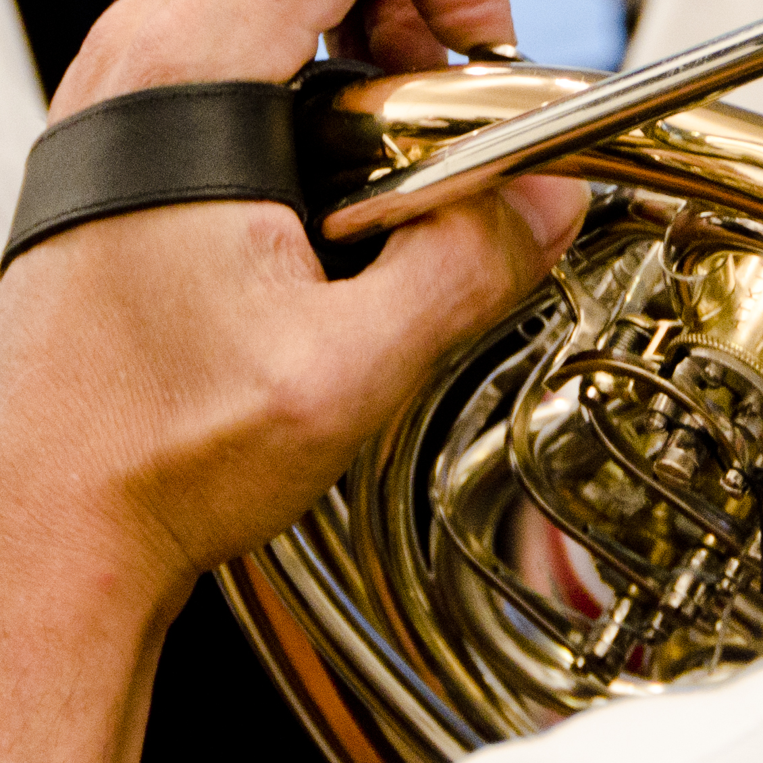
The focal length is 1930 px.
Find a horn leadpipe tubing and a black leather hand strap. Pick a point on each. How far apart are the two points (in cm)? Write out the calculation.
Horn leadpipe tubing: pixel (604, 110), depth ≈ 45.4 cm
Black leather hand strap: pixel (159, 158), depth ≈ 47.8 cm
Gap in the image plane ≈ 11.0 cm
Depth gap = 47.8 − 45.4 = 2.4 cm
Straight-line distance = √(gap in the image plane² + depth gap²) = √(11.0² + 2.4²) = 11.3 cm
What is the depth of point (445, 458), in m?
0.578
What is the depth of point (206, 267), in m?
0.476
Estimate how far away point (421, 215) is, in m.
0.485
